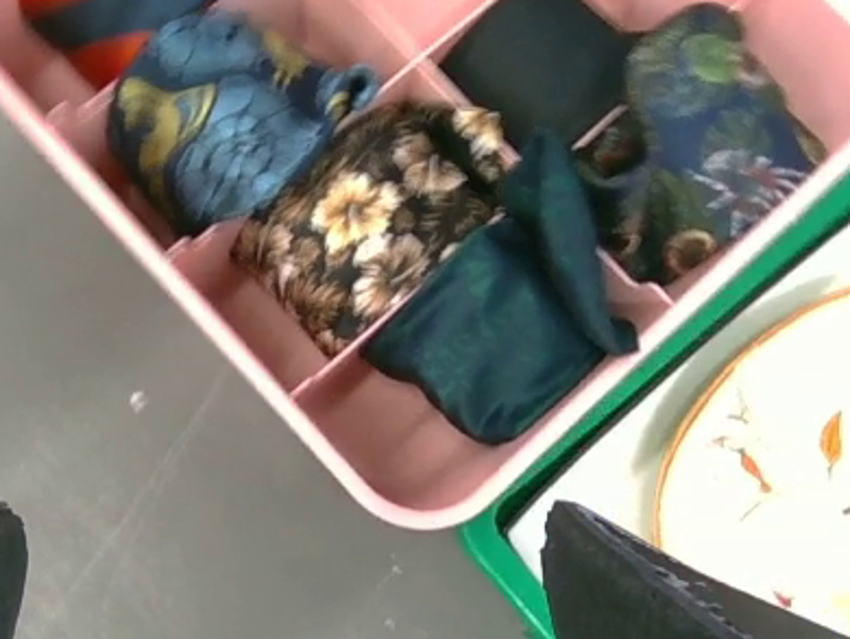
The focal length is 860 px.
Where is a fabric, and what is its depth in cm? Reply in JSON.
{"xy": [223, 114], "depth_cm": 27.2}
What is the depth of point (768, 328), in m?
0.320
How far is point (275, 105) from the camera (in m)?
0.277
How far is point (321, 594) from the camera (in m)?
0.333
